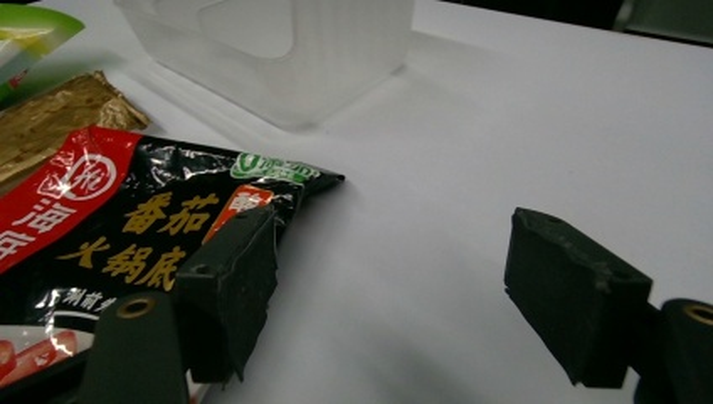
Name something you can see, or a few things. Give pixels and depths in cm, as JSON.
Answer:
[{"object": "black-and-red packet", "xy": [153, 221], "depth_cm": 15.9}]

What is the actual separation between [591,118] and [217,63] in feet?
0.81

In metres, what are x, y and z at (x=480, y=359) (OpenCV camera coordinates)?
(0.045, 0.057, 0.133)

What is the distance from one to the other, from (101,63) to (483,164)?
357 millimetres

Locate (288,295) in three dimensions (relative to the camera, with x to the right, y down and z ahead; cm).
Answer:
(-2.9, 4.0, 15.7)

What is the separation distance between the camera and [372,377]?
0.13 meters

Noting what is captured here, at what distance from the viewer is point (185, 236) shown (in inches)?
5.75

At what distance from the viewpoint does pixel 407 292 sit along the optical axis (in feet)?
0.51

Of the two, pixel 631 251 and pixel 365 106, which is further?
pixel 365 106

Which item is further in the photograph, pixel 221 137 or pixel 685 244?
pixel 221 137

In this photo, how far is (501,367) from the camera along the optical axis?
130mm

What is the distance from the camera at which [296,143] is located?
0.23 m

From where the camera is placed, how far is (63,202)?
0.573 feet

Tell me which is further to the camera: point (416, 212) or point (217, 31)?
point (217, 31)

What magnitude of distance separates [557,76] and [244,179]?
0.24 meters

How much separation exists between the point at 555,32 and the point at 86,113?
37.3 centimetres

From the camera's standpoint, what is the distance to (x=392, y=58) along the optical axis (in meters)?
0.27

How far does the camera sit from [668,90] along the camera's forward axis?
0.820ft
